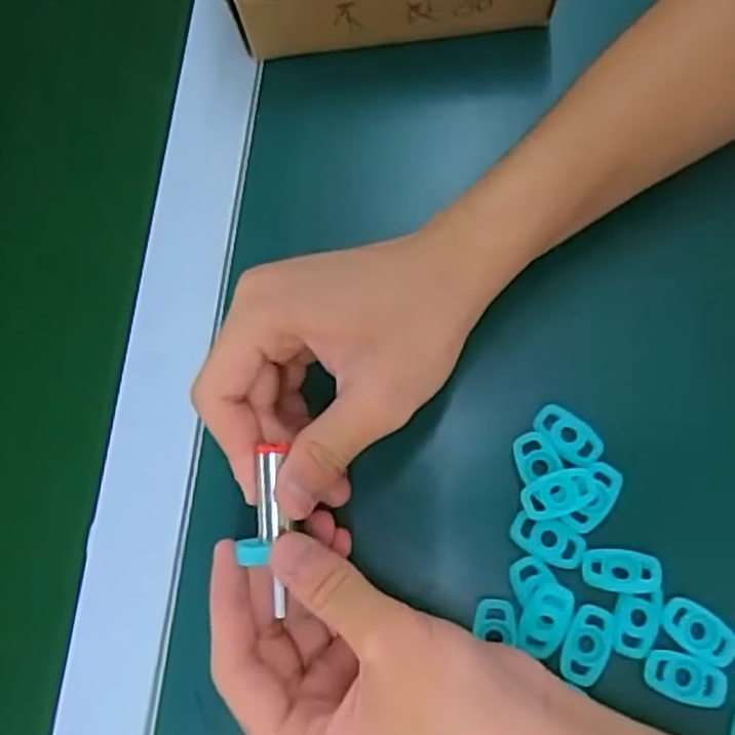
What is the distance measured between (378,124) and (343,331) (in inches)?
8.24

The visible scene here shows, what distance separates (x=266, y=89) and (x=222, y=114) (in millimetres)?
28

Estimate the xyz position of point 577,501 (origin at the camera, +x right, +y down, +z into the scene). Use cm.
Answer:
(9.1, 5.8, 32.7)

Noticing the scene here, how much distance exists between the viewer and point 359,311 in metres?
0.277

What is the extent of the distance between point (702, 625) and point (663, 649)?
0.064ft

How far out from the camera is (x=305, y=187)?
0.470 metres

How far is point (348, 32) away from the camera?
0.381 meters

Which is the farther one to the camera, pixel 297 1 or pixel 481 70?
pixel 481 70

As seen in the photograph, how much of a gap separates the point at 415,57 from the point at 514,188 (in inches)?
5.84

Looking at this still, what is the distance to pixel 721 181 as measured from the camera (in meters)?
0.373

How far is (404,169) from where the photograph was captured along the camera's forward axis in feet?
1.535

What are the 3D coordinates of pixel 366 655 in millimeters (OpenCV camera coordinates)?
(0, 96, 252)

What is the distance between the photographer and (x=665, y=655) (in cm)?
31.5

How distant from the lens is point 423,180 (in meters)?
0.475

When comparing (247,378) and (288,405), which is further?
(288,405)

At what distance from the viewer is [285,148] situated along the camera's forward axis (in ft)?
1.465

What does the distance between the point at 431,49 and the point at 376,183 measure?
94mm

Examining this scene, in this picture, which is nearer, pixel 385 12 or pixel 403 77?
pixel 385 12

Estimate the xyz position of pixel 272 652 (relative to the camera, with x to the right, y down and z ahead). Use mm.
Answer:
(-37, 110, 292)

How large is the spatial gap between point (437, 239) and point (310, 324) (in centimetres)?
6.2

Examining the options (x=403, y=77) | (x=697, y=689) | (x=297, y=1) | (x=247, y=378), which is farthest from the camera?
(x=403, y=77)

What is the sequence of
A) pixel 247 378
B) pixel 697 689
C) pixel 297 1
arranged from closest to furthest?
pixel 247 378
pixel 697 689
pixel 297 1

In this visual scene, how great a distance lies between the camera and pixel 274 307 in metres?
0.271
